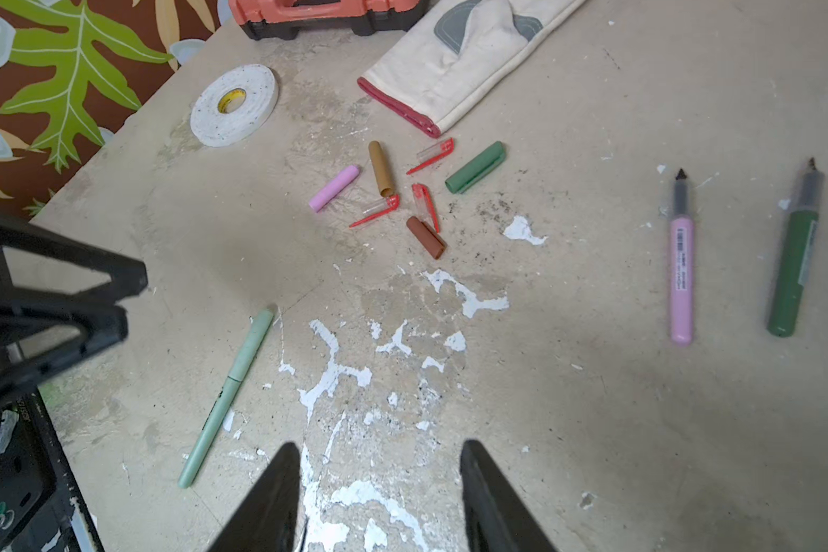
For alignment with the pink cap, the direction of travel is left.
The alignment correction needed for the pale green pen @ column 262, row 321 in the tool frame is 10 centimeters to the left and 9 centimeters down.
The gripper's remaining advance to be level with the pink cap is 28 centimeters.
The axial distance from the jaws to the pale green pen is 19 centimeters.
